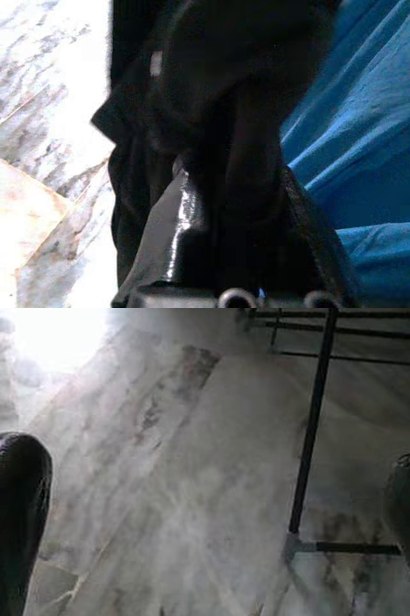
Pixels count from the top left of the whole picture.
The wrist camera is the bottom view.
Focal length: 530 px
the marble floor located at x=107, y=385 depth (m) = 1.276
point x=52, y=594 range from camera (m) = 0.886
camera-to-point x=230, y=534 distance (m) = 1.011
distant one of point x=327, y=498, point x=47, y=480 = point x=327, y=498
farther from viewpoint point x=23, y=456 vs point x=89, y=502 = point x=89, y=502
the marble floor located at x=107, y=385 to point x=180, y=458 straight line (m) = 0.295
